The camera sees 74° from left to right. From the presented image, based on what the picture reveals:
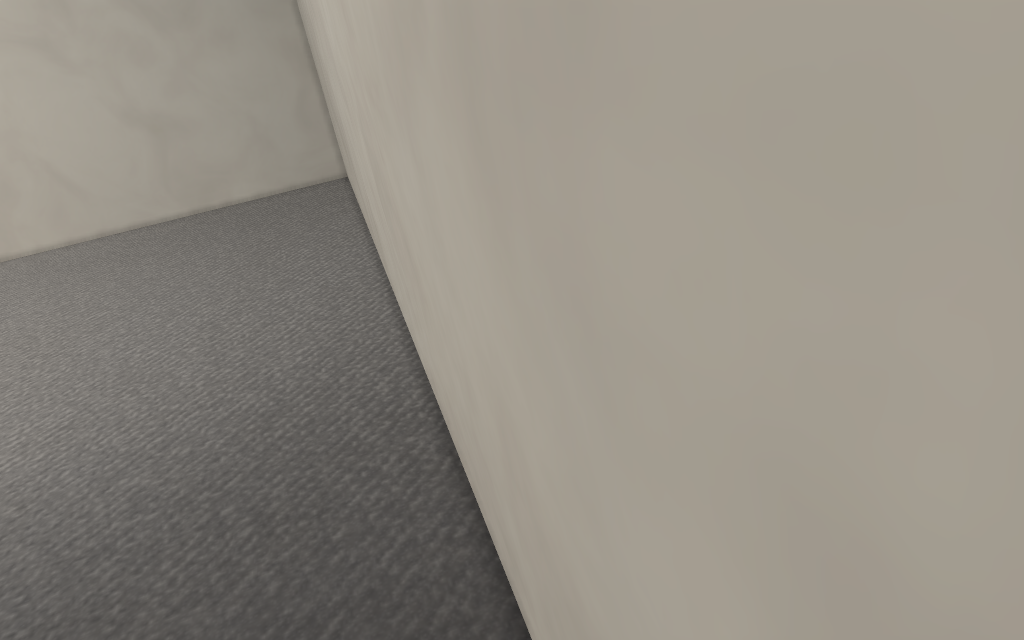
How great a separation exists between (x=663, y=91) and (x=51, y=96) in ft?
13.941

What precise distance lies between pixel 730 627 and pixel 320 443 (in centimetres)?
141.9

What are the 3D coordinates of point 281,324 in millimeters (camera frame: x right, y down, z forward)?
(-747, 15, 2201)

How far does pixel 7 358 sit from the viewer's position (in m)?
2.377

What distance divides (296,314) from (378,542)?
121.8 centimetres

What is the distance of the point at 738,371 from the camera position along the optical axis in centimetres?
16.6

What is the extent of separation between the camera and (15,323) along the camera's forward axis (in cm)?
271.1

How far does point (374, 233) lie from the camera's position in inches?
95.60

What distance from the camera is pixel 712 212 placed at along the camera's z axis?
15.6cm

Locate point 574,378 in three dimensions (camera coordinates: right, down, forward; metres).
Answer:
(0.029, 0.027, 0.319)

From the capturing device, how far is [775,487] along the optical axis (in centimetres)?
16.5

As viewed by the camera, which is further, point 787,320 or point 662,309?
point 662,309

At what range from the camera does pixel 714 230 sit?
15.7 cm

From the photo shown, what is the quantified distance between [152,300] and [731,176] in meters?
2.904

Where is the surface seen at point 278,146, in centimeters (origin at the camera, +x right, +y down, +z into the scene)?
(-133.9, -99.5, 389.3)

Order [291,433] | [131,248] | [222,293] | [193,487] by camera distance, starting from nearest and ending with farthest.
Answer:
[193,487] < [291,433] < [222,293] < [131,248]

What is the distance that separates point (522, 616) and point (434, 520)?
0.283 m

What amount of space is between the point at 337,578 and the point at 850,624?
1.132 m

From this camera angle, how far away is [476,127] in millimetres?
364

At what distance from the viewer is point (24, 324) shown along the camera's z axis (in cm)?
267.9

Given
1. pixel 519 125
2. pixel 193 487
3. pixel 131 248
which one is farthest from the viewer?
pixel 131 248

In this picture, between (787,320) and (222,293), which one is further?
(222,293)
